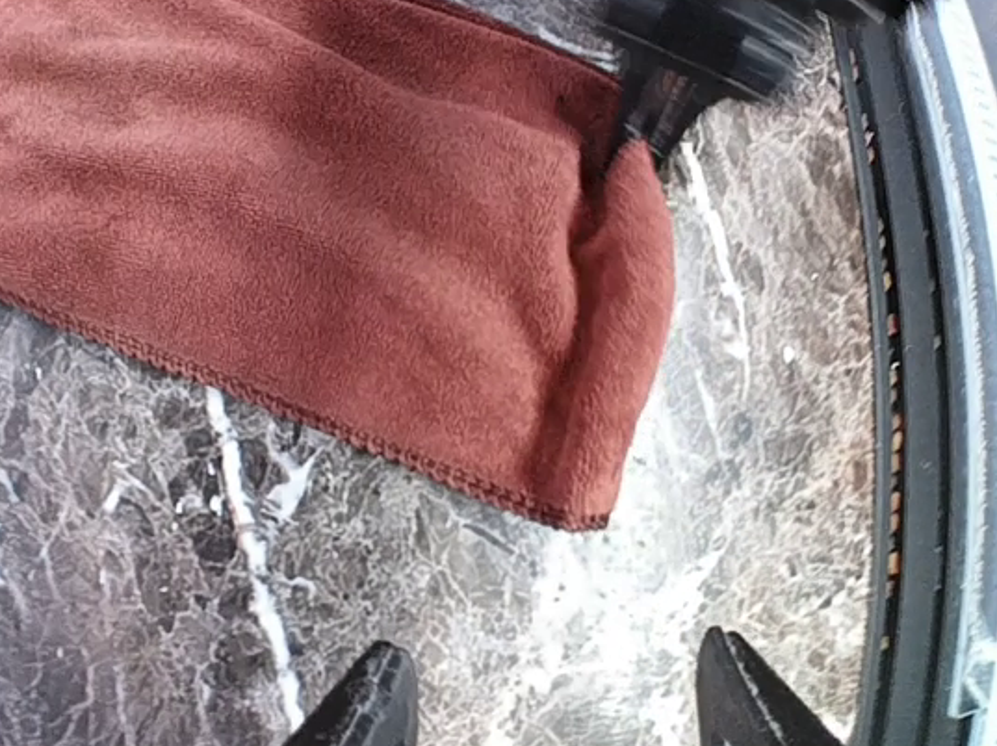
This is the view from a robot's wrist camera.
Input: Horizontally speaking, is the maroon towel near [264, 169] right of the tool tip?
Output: No.
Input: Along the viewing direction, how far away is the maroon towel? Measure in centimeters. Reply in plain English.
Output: 18 cm, roughly.
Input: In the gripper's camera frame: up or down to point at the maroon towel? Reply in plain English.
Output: Up, in the image.
